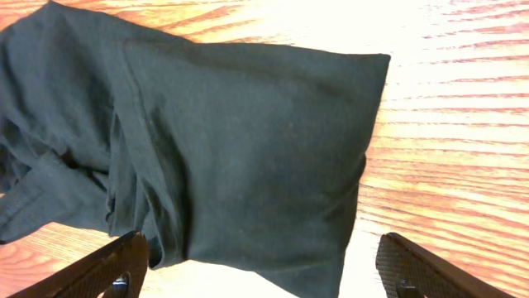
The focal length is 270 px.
How far is the fingertip position from the dark fabric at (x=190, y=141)? A rough figure will do. Tell me briefly.
13 centimeters.
